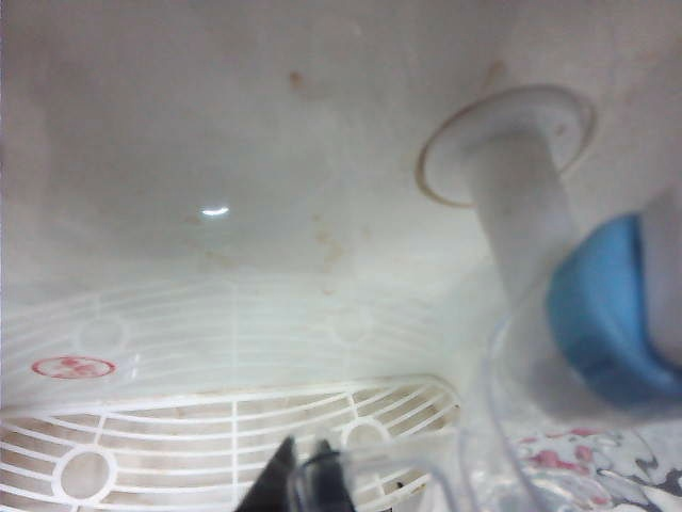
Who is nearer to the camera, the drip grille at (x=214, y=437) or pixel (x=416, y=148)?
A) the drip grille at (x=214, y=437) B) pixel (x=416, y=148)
B
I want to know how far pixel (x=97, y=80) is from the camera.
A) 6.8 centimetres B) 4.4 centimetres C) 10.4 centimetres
A
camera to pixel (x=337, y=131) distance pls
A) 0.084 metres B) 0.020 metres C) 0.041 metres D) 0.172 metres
A
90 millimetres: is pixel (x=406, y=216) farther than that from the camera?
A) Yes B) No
A
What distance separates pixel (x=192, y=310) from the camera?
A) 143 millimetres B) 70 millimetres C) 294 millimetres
A
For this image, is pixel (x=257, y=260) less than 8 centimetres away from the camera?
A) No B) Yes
A
